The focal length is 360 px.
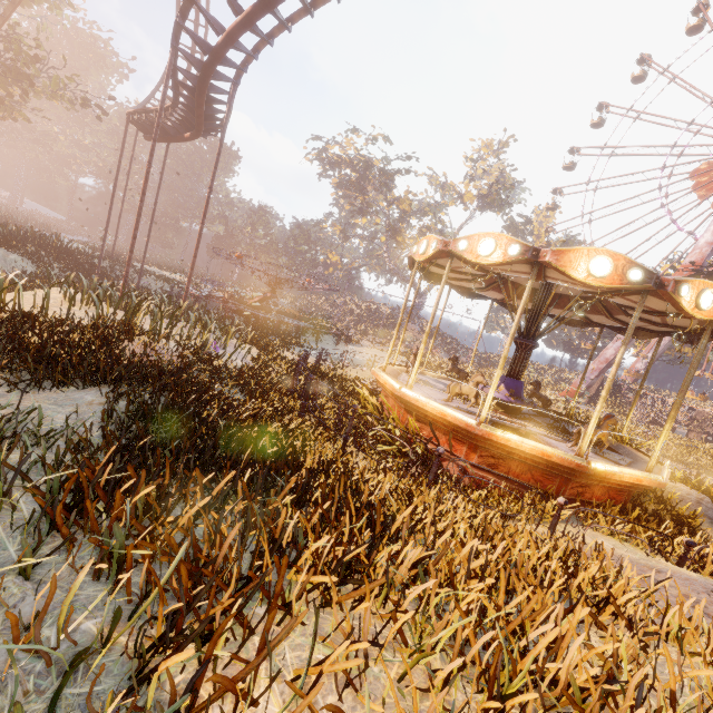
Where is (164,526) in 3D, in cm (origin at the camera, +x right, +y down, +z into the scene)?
(-142, 125, 263)

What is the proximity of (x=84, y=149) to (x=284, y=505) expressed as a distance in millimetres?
87199

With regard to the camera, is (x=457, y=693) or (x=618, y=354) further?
(x=618, y=354)

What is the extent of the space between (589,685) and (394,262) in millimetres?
57463

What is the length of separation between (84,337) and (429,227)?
52.6 metres

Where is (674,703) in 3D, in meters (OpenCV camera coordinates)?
(1.71, 1.87, 1.92)

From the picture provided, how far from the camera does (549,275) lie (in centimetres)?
754

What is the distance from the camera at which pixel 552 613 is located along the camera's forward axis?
2.19 m

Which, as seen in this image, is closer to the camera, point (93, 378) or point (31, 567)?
point (31, 567)

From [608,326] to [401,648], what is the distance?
1342 centimetres

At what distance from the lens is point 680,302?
633 centimetres

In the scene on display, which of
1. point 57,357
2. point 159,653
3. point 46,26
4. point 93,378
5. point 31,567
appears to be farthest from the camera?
point 46,26

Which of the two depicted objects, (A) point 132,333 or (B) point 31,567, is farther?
(A) point 132,333

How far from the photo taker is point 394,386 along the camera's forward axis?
28.7 feet

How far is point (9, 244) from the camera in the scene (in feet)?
53.2

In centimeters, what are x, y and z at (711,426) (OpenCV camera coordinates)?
(3109, 610, 3123)

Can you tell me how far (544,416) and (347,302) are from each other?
5232cm

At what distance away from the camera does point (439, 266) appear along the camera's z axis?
998 cm

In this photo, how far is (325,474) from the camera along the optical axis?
16.9 feet

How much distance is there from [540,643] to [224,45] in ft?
49.4

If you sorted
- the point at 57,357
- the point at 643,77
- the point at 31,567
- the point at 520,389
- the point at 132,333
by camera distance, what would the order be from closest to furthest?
the point at 31,567
the point at 57,357
the point at 132,333
the point at 520,389
the point at 643,77

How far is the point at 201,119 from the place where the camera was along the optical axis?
48.5ft

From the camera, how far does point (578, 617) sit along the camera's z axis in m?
2.10
